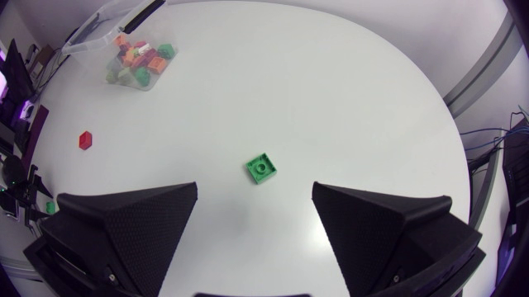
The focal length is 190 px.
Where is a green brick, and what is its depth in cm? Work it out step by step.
Location: (259, 166)
Edge pixels: (251, 174), (271, 162)
Apparent size = √((271 - 251)² + (174 - 162)²) = 23 px
Physical size ≈ 3.3 cm
Distance from the camera = focal length · physical size / apparent size = 190 · 3.3 / 23 = 27.3 cm
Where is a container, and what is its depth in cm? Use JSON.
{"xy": [120, 45], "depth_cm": 22.4}
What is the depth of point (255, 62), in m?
0.36
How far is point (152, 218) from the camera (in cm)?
5.9
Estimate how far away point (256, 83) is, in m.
0.34
